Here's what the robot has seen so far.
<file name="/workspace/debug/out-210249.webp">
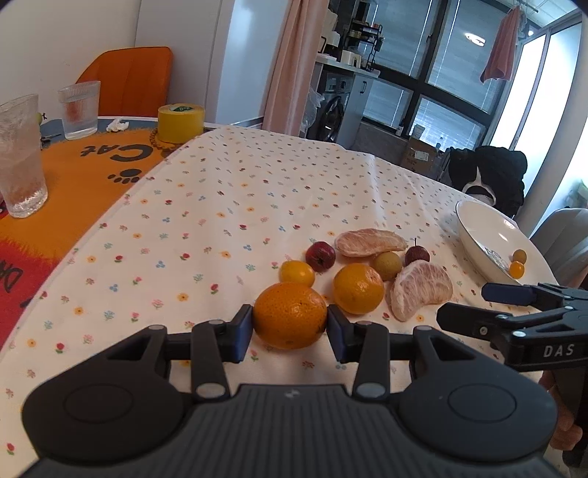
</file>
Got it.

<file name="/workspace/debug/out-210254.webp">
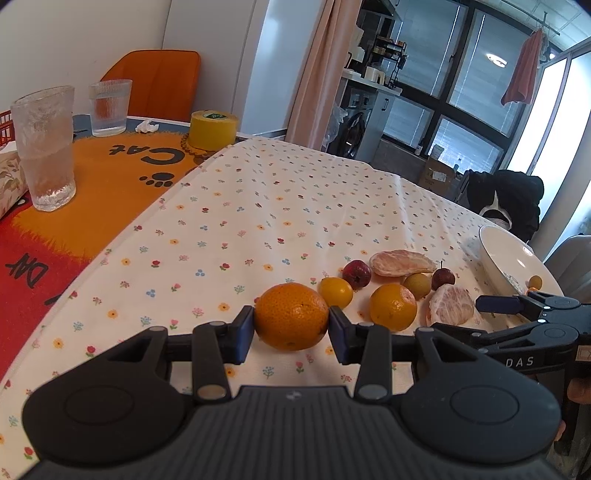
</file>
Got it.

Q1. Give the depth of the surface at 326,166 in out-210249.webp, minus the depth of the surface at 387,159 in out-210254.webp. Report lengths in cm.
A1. -222.7 centimetres

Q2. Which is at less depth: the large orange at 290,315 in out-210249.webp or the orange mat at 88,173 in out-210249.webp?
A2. The large orange

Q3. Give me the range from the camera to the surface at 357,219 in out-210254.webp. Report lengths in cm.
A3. 33.5 centimetres

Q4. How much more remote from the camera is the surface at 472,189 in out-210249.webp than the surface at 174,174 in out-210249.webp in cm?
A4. 74.7 centimetres

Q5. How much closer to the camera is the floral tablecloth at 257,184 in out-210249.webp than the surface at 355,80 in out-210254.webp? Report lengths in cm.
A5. 105.4 centimetres

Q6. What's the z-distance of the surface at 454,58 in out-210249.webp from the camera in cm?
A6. 181.6 centimetres

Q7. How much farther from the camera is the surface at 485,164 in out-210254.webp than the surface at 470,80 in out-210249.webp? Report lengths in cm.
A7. 34.0 centimetres

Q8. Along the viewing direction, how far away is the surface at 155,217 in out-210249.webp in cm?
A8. 23.5 centimetres

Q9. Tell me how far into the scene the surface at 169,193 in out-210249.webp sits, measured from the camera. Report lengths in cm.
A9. 26.4 centimetres

